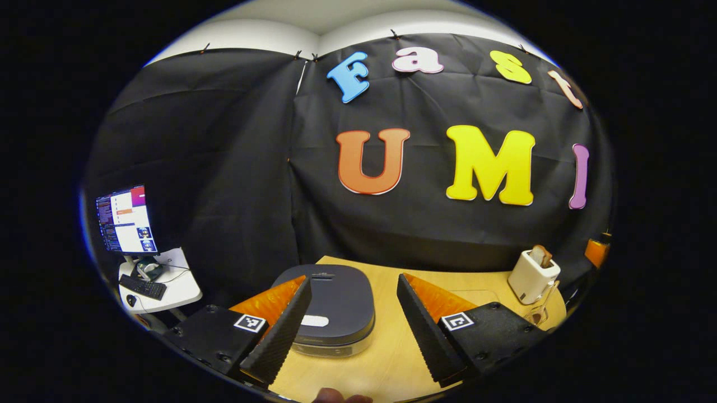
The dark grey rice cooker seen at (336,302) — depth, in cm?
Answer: ~26.3 centimeters
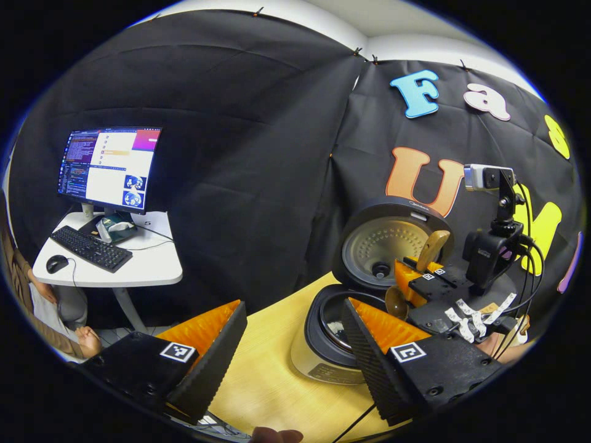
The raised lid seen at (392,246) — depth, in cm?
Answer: ~31.5 centimeters
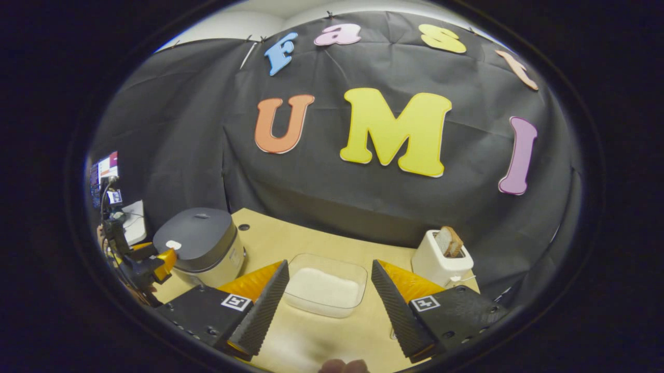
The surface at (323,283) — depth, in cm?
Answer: ~41.1 centimeters
